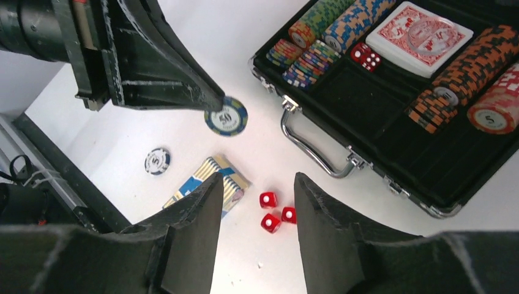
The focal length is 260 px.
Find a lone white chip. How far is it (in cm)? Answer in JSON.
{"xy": [157, 161], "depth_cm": 39.4}
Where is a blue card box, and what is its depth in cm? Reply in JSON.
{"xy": [230, 184], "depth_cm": 32.6}
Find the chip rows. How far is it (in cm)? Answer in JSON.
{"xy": [308, 61], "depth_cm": 33.0}
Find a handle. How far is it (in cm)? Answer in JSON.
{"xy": [309, 149], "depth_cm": 32.7}
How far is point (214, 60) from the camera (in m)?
0.438
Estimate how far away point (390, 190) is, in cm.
29.0
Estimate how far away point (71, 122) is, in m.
0.494
